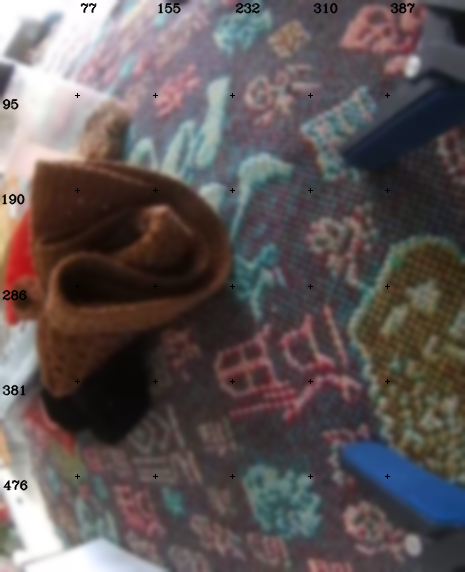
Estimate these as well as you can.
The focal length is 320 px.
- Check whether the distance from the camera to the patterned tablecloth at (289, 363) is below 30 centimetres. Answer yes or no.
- Yes.
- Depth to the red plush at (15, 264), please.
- Roughly 18.6 centimetres from the viewpoint.
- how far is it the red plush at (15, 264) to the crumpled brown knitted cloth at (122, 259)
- It's about 13.4 centimetres.
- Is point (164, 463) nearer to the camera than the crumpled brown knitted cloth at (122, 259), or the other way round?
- It's the crumpled brown knitted cloth at (122, 259).
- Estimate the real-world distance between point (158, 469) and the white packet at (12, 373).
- About 10.8 centimetres, straight-line.
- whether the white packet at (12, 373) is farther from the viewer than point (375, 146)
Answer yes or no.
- Yes.
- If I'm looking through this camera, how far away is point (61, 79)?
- Approximately 17.8 centimetres.
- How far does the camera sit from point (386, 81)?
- It's about 10.2 centimetres away.
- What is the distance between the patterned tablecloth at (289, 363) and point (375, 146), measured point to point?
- The distance is about 8.8 centimetres.
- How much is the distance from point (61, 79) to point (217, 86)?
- That's roughly 12.7 centimetres.
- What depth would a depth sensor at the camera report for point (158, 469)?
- Estimated at 17.4 centimetres.
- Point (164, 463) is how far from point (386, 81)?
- Roughly 22.9 centimetres in a straight line.
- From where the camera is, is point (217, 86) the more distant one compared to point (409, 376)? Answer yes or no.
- Yes.
